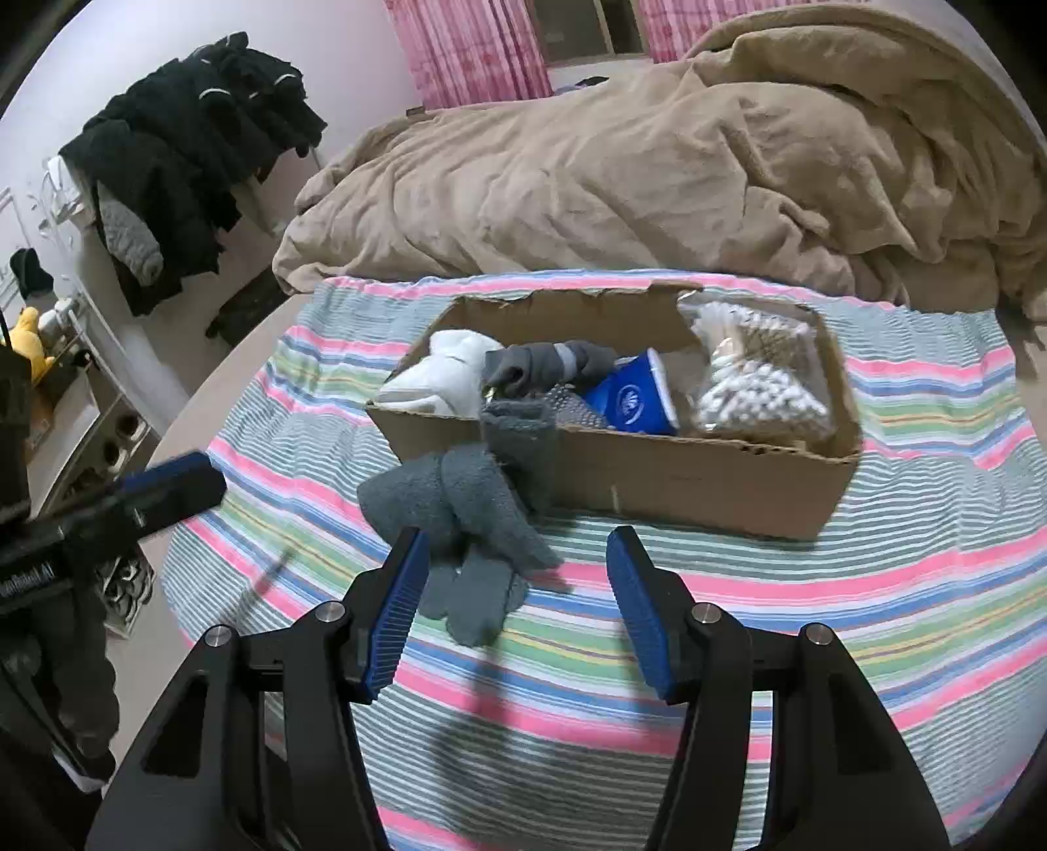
(1) If we want the blue cup and the fuzzy grey glove less likely to touch, which way should the blue cup be nudged sideways in the picture, right or left?
Solution: Right.
(2) If the image is revealed gradually from the bottom up, which of the fuzzy grey glove or the grey sock near (542, 366) appears last?
Solution: The grey sock.
(3) If I tell you to grab whichever is farther left in the image, which do you take, the blue cup or the fuzzy grey glove?
Solution: The fuzzy grey glove.
